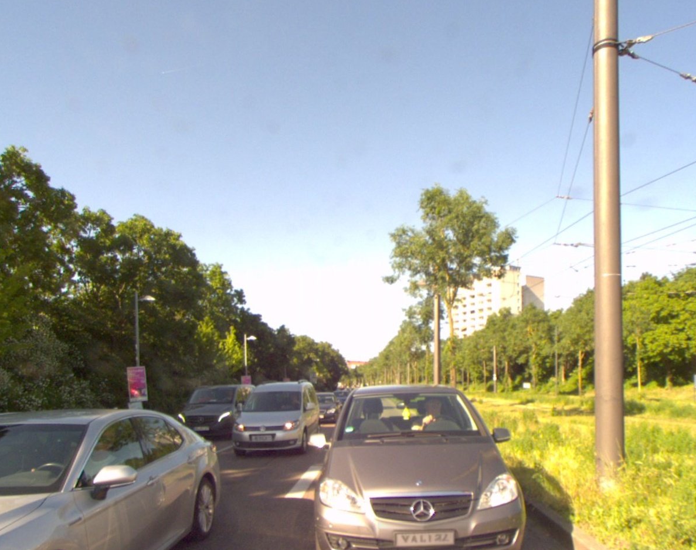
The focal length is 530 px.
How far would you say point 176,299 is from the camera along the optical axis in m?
30.0

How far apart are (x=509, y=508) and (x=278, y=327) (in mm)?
60068

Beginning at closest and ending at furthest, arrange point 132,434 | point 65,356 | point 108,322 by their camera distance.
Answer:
point 132,434
point 65,356
point 108,322

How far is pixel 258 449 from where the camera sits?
38.9ft

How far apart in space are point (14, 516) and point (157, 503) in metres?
1.30

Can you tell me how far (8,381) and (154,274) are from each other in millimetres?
9671

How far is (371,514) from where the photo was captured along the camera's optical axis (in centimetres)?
386

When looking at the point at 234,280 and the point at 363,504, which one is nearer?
the point at 363,504

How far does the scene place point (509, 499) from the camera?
412 centimetres

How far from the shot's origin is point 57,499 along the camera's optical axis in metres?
3.58

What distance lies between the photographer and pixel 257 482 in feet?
30.5

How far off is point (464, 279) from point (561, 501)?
12.6 metres

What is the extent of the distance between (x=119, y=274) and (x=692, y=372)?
49310mm

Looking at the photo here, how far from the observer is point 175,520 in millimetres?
4539

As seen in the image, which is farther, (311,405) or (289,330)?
(289,330)

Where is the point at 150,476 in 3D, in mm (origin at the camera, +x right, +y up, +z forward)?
(-1753, -1768, 4493)

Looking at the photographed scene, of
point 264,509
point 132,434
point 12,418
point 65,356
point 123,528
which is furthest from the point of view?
point 65,356

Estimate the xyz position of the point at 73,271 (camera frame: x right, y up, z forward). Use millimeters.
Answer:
(-16222, 77, 32699)

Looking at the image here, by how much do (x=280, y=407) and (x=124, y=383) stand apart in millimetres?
16638

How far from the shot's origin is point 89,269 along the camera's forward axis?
2724 centimetres

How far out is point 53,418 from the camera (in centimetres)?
2104

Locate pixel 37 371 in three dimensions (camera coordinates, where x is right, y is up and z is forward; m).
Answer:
(-13.68, -4.26, 23.46)

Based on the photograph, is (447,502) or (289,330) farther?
(289,330)
